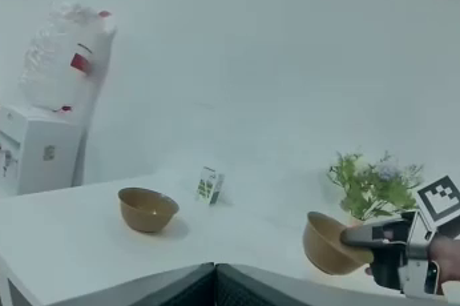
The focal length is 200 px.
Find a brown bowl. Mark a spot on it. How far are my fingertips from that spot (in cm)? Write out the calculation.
Where the fingertips would meet: at (226, 256), depth ≈ 11.0 cm
Brown bowl: at (138, 214), depth ≈ 31.7 cm
Ahead = object depth - fingertip depth = 31.7 - 11.0 = 20.7 cm
Right of the fingertips ≈ -13.1 cm
Down from the fingertips ≈ 3.2 cm
Straight-line distance = √(ahead² + right² + down²) = √(20.7² + (-13.1)² + 3.2²) = 24.7 cm
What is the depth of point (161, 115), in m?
0.755
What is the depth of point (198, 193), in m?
0.619
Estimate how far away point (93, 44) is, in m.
0.747
